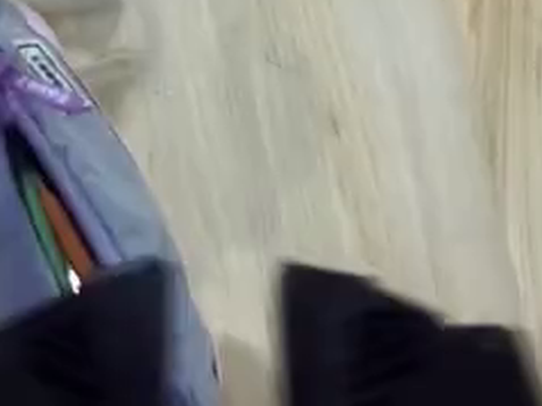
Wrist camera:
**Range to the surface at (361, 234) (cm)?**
Roughly 43.0 cm.

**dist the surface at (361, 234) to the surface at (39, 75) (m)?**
Roughly 0.186 m.

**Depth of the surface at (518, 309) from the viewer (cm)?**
Roughly 44.3 cm.

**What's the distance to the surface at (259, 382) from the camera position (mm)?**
Roughly 404 mm.

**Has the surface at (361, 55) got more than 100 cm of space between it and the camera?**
No.

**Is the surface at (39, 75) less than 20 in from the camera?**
Yes.

